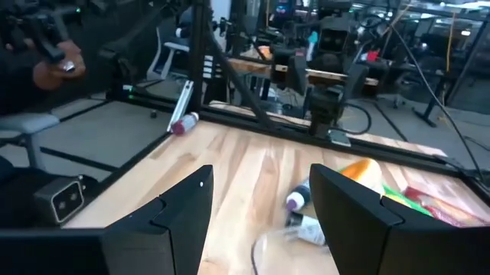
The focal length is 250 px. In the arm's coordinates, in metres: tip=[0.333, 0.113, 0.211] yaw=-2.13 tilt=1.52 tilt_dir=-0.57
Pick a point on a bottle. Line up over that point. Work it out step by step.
Bottle: pixel (298, 198)
Where the gripper would land: below the image
Error right in the image ≈ 0.103 m
Error up in the image ≈ 0.248 m
Image right, in the arm's axes = (cos(yaw), sin(yaw)) = (cos(-2.13), sin(-2.13)) = (-0.531, -0.848)
Image up, in the arm's axes = (-sin(yaw), cos(yaw)) = (0.848, -0.531)
Move = error right · image right + error up · image up = 0.103 · (-0.531, -0.848) + 0.248 · (0.848, -0.531) = (0.156, -0.219) m
Target = tip + move = (0.333, 0.113) + (0.156, -0.219) = (0.489, -0.106) m
Length of the move = √(0.156² + (-0.219)²) = 0.269 m
Lined up to begin with (within 0.02 m)? 0.269 ≥ 0.02, so no
